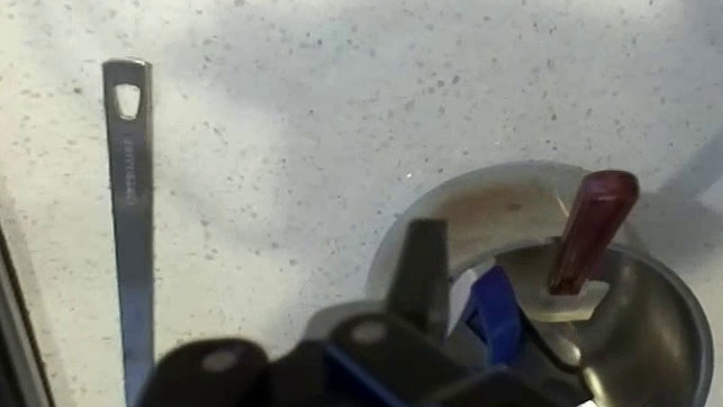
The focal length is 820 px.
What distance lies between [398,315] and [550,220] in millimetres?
247

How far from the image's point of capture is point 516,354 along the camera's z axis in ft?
1.359

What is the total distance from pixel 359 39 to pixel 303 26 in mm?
27

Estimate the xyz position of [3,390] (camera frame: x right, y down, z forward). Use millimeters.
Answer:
(-173, 92, 452)

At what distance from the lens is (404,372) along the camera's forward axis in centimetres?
10.8

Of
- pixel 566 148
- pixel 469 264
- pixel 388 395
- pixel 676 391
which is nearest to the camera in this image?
pixel 388 395

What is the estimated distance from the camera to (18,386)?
461 mm

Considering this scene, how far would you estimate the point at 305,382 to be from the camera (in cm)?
11.7

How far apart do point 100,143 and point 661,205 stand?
0.300 metres

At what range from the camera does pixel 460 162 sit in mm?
440

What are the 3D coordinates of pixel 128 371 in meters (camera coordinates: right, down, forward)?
(-0.124, 0.091, 0.487)

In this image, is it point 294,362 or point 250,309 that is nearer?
point 294,362

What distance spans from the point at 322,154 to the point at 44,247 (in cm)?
14.6

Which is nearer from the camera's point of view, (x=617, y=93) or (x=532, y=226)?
(x=532, y=226)

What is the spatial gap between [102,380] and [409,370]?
41.6 centimetres

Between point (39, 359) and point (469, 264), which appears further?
point (39, 359)

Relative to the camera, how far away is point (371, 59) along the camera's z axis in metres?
0.413

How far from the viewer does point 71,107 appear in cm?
42.0

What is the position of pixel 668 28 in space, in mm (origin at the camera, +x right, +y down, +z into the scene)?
(160, -92, 409)

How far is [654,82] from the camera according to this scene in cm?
42.3

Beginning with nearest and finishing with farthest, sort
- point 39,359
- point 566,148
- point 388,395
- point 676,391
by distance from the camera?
1. point 388,395
2. point 676,391
3. point 566,148
4. point 39,359

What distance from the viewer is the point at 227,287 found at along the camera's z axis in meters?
0.468

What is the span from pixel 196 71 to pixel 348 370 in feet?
1.061
